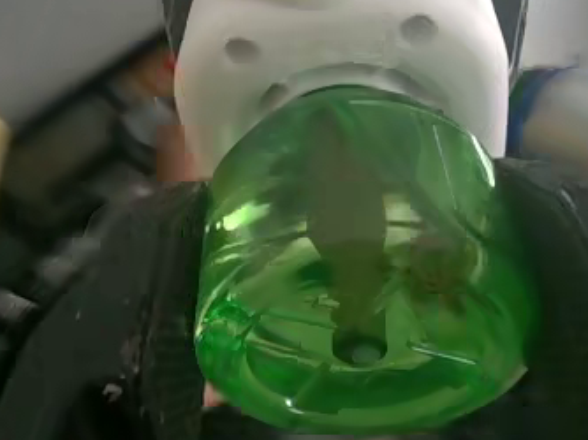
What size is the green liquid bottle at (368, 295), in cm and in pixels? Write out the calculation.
Actual span ≈ 4.5 cm
Edges: (355, 432), (388, 94)
Span in the image = √((388 − 355)² + (432 − 94)²) = 340 px
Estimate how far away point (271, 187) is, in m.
0.09
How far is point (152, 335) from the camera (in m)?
0.07
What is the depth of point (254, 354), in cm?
8.6
